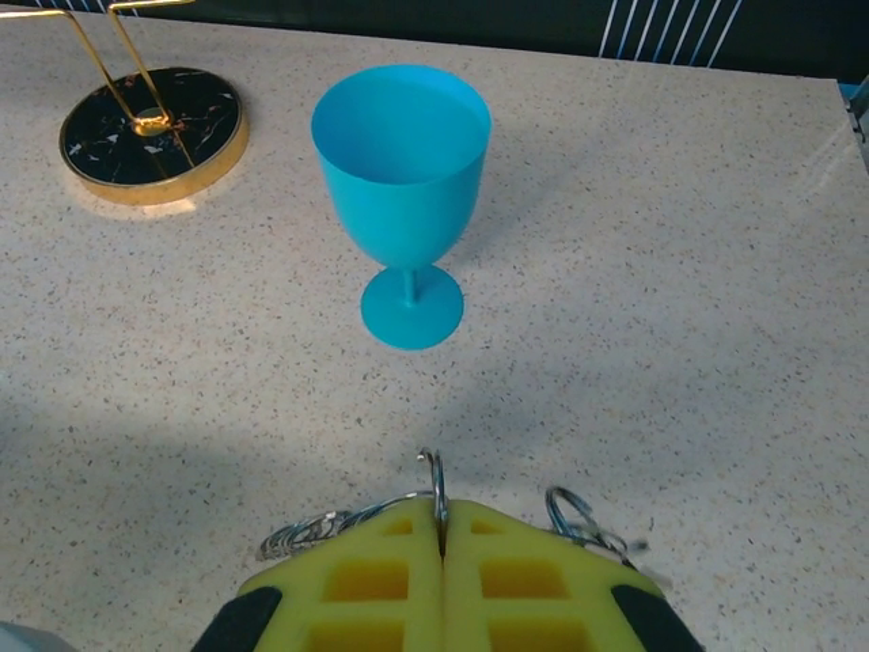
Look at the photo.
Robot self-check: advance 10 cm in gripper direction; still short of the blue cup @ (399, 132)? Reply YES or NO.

YES

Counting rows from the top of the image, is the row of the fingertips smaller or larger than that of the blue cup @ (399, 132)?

larger

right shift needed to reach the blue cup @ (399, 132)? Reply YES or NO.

NO

